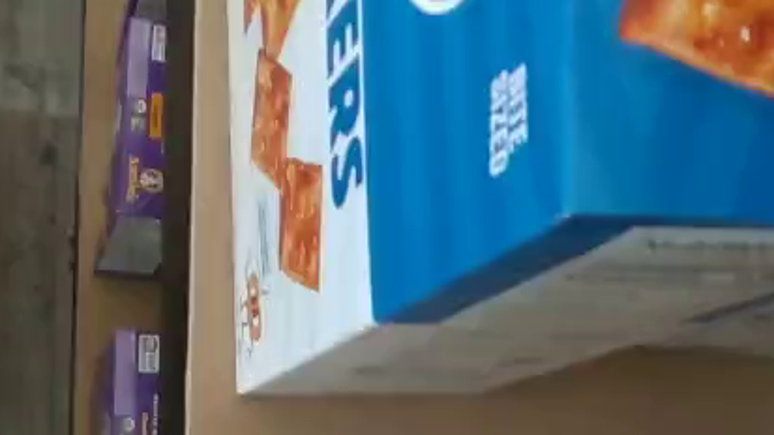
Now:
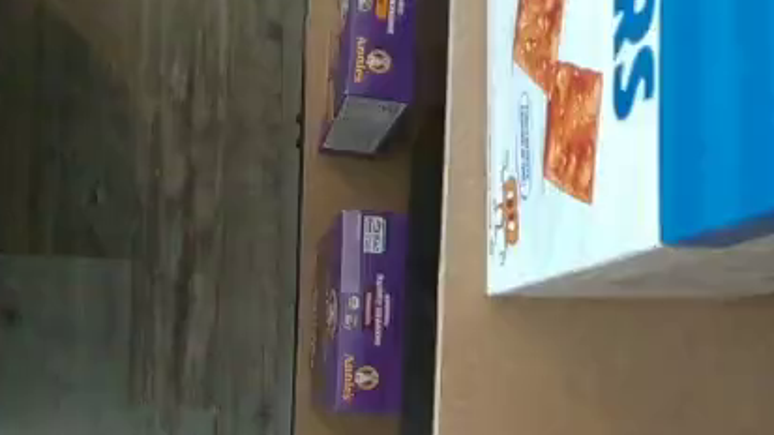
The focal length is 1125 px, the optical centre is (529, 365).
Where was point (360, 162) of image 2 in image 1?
[138, 282]
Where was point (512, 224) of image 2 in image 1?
[256, 319]
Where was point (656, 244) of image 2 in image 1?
[371, 322]
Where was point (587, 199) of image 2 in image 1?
[315, 286]
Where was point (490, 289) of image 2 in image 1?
[239, 388]
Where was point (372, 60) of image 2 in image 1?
[145, 180]
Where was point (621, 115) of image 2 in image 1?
[338, 203]
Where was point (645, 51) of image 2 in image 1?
[355, 142]
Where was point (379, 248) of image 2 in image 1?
[155, 367]
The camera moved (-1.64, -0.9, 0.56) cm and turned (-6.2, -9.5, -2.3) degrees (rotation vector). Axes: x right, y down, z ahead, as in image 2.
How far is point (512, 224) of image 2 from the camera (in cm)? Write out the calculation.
Same point in image 1: (256, 319)
Lens distortion: small
With the camera's turn undone = (256, 319) rotated by (6.2, 9.5, 2.3) degrees = (450, 191)
Parallax in x = 450 - 512 = -62 px
Pixels from centre = 450 - 529 = -79 px
Depth = (focal length · move right - pixels from centre · move ahead) / parallax = (1125 · (-1.64) - (-79) · 0.56) / (-62) = (-1845 - (-44.24)) / (-62) = -1800.76 / (-62) = 29.0 cm
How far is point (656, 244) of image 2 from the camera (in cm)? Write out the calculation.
Same point in image 1: (371, 322)
Lens distortion: small
With the camera's turn undone = (371, 322) rotated by (6.2, 9.5, 2.3) degrees = (562, 197)
Parallax in x = 562 - 656 = -94 px
Pixels from centre = 562 - 529 = 33 px
Depth = (focal length · move right - pixels from centre · move ahead) / parallax = (1125 · (-1.64) - 33 · 0.56) / (-94) = (-1845 - 18.48) / (-94) = -1863.48 / (-94) = 19.8 cm
